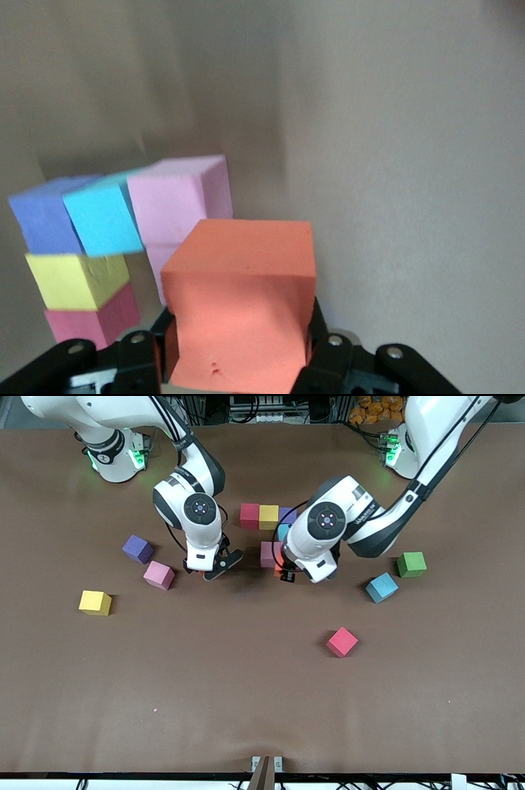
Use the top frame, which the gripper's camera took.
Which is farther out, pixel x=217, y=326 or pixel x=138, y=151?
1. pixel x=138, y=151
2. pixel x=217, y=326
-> 1.
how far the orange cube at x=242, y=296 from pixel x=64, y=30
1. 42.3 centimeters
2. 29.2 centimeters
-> 2.
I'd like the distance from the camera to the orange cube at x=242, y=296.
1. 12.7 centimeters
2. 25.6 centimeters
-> 1.
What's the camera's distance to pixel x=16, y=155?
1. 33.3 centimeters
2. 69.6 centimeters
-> 1.
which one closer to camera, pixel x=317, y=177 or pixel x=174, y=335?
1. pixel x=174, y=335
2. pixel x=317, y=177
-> 1.
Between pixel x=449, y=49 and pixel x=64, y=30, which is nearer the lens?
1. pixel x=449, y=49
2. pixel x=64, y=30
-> 1.
